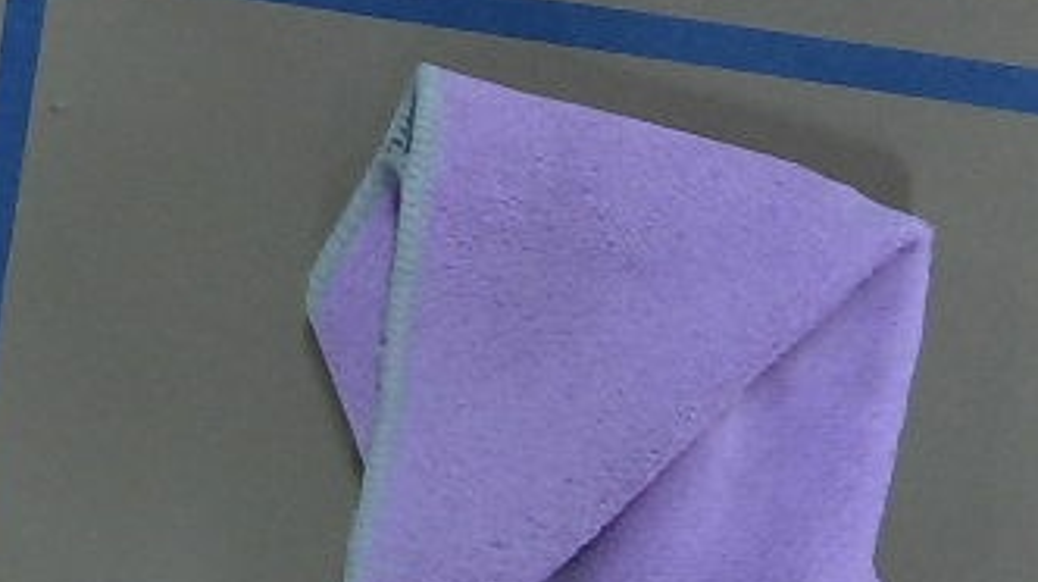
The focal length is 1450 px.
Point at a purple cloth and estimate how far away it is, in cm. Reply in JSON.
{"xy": [617, 342], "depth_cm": 30.6}
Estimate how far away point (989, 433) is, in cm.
32.9
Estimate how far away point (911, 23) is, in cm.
32.7
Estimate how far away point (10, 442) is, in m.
0.36
